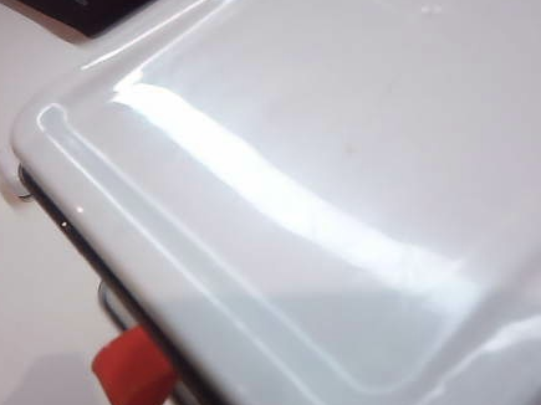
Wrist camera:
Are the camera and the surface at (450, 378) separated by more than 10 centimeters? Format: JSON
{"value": false}
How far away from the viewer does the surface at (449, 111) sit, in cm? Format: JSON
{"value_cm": 9.8}
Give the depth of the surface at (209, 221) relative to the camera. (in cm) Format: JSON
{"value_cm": 9.5}
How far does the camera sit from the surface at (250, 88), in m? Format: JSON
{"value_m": 0.120}
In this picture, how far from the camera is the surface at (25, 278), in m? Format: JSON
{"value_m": 0.336}
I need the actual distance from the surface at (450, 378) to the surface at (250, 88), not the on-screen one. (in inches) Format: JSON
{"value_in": 3.0}
